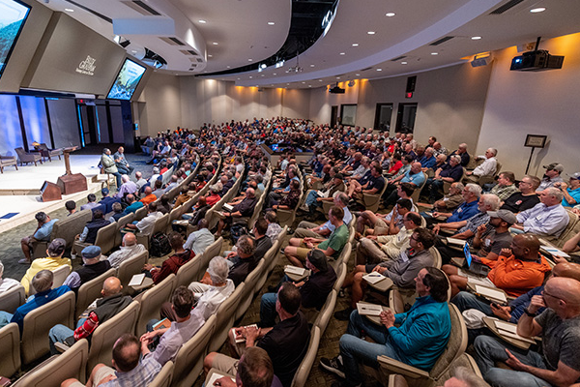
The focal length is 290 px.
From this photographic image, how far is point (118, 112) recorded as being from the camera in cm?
1794

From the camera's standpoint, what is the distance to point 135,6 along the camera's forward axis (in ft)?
16.5

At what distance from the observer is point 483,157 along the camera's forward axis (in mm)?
8675

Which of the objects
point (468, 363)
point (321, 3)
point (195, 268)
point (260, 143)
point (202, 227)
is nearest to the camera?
point (468, 363)

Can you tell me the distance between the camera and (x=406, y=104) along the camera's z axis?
13.7 m

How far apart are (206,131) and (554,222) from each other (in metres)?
17.8

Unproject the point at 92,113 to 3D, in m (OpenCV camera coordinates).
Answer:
(-12.31, -4.97, 17.07)

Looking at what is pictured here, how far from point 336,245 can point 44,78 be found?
417 inches

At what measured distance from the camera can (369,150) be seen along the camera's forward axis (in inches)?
392

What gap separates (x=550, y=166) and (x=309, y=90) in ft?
76.0

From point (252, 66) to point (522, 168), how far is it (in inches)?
569

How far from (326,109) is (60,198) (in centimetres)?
1955

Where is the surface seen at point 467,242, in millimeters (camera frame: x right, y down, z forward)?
(2196, 601, 3684)

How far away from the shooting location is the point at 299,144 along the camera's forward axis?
47.7 feet

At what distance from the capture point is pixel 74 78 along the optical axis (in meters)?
10.1

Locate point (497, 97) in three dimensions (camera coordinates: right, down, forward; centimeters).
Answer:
(621, -291, 882)

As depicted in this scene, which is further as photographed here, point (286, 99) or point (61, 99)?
point (286, 99)

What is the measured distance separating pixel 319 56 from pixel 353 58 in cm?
144

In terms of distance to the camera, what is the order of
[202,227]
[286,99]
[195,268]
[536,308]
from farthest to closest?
[286,99], [202,227], [195,268], [536,308]

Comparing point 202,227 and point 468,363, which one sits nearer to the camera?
point 468,363

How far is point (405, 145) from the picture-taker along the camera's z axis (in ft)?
30.7

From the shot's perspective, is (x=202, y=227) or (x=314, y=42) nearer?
(x=202, y=227)

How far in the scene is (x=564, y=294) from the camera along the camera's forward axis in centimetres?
196
